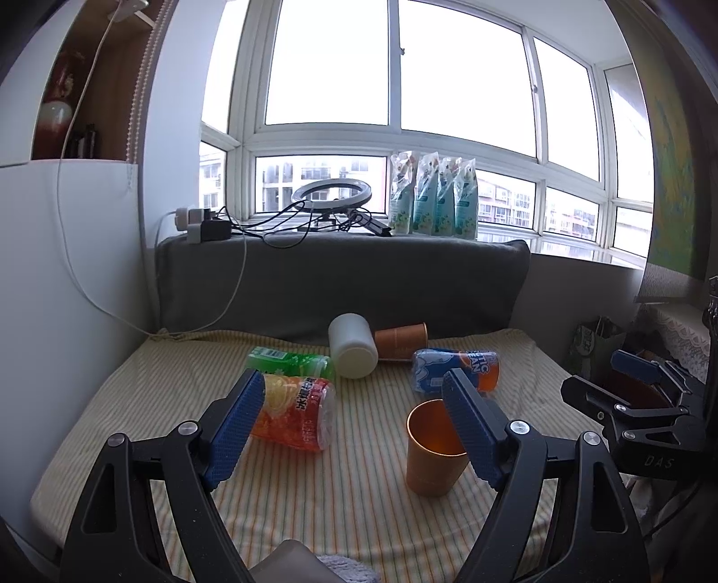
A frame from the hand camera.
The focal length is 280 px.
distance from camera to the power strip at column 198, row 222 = 49.3 centimetres
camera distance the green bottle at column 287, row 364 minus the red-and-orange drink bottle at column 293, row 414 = 10.2 centimetres
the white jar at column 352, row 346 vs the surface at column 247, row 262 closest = the white jar at column 352, row 346
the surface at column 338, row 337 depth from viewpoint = 41.6 centimetres
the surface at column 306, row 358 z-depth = 35.1 centimetres
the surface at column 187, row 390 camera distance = 34.6 centimetres
